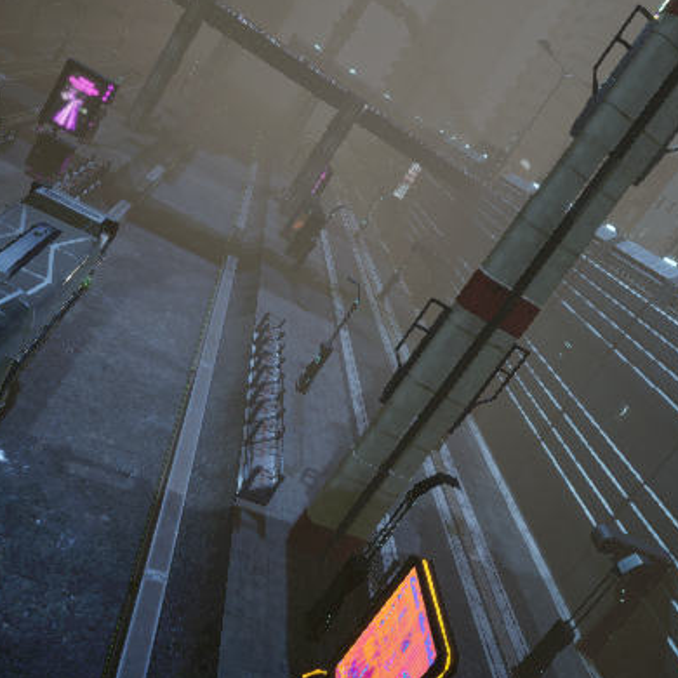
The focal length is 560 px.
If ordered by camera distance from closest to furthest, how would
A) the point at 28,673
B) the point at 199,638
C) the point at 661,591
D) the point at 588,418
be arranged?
the point at 28,673 → the point at 199,638 → the point at 661,591 → the point at 588,418

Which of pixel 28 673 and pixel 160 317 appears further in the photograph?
pixel 160 317

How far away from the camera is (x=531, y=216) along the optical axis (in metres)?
13.7

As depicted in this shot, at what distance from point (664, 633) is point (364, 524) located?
11453mm

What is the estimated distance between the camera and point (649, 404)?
23.1 meters

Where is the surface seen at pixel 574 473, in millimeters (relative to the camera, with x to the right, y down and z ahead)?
(10979, 6106, 25512)

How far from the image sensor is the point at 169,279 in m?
30.5

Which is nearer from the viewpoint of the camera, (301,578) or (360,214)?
(301,578)

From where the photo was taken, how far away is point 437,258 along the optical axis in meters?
45.6

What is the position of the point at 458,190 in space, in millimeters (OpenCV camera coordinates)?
(11046, -13761, 48735)

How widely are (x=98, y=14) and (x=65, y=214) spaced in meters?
62.8

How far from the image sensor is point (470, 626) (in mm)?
19638

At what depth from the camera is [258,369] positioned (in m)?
25.0

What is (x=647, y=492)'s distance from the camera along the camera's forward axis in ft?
71.4

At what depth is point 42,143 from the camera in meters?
28.1

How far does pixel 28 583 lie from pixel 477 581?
14396 mm

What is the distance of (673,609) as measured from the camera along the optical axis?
1938 centimetres

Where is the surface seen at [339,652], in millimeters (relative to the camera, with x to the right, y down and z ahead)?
(186, 6901, 13878)

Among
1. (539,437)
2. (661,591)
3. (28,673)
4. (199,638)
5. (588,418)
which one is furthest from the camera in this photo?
(539,437)

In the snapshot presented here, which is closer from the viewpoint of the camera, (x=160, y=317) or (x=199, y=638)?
(x=199, y=638)

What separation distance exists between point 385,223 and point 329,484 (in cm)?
5290

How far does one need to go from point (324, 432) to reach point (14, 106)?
28.2m

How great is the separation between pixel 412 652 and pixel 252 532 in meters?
5.78
